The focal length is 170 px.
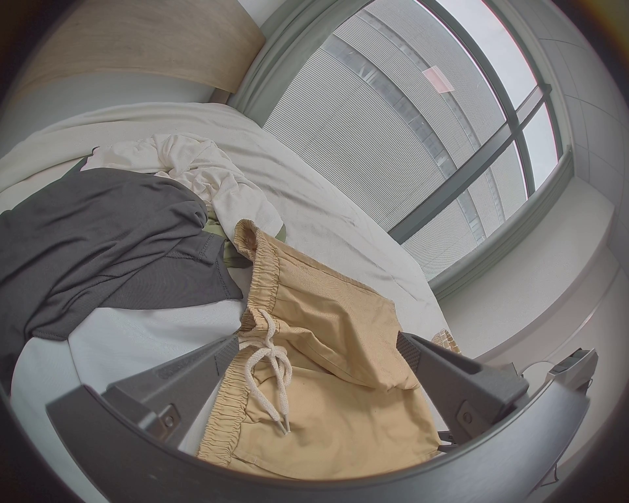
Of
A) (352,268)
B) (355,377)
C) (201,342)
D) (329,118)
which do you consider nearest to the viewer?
(201,342)

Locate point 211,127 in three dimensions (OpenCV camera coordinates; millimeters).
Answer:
(-341, -416, 431)

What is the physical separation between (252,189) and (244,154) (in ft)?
0.791

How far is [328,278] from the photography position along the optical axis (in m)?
0.346

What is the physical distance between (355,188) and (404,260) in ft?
2.036

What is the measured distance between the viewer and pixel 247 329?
159 mm

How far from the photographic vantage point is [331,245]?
45.3 centimetres

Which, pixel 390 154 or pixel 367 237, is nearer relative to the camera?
pixel 367 237

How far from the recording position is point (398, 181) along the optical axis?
3.799 ft

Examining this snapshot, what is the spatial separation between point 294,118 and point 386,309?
1168mm

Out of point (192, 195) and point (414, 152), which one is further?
point (414, 152)

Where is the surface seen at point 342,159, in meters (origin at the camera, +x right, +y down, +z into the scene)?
(0.192, -0.636, 1.074)

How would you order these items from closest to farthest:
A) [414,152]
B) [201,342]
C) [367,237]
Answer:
[201,342] → [367,237] → [414,152]

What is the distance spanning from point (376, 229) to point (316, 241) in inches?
29.08

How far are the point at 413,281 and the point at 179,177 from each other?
41.03 inches

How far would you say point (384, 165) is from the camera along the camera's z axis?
42.65 inches

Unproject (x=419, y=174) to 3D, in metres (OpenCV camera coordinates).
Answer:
(0.809, -0.602, 1.108)

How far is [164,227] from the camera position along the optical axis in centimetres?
13.6

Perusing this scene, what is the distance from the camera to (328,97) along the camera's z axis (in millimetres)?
826

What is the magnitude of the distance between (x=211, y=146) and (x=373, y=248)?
25.36 inches

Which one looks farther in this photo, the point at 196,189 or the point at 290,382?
the point at 196,189

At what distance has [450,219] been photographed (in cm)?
121.5

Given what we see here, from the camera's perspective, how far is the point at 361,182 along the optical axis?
1.170 metres
